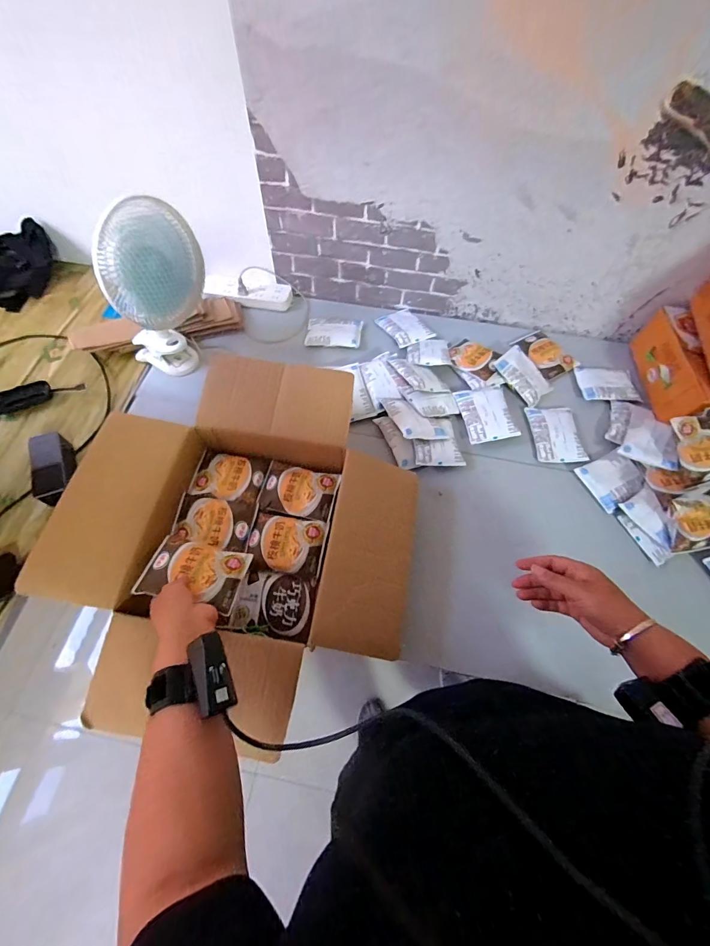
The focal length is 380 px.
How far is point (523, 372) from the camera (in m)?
0.835
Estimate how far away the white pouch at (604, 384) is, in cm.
84.9
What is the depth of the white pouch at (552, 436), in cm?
78.7
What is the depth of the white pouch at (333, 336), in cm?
92.5
